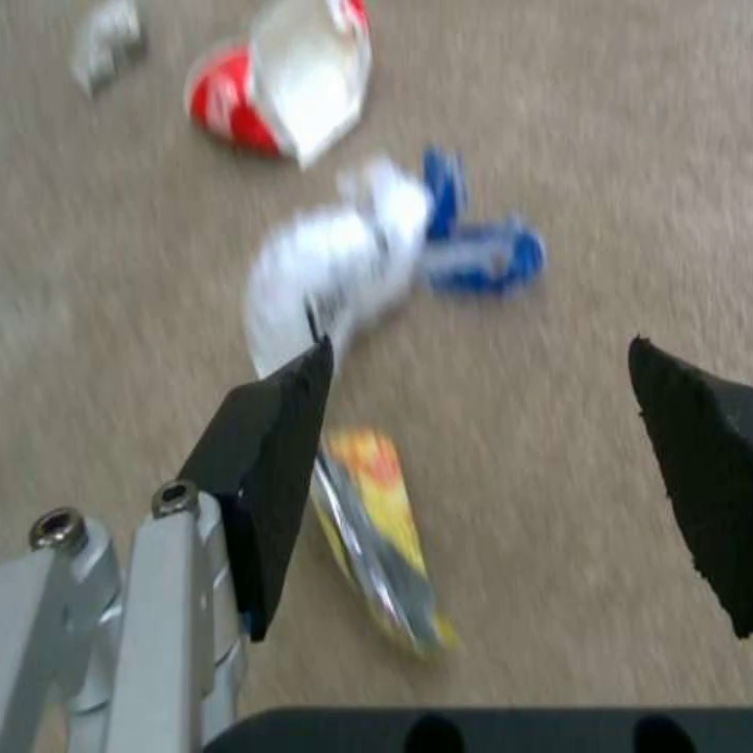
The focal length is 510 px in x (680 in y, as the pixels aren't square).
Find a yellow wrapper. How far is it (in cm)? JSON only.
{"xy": [382, 545], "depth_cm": 24.1}
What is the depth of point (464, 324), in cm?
32.5
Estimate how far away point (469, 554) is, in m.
0.262
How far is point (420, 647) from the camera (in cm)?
23.5
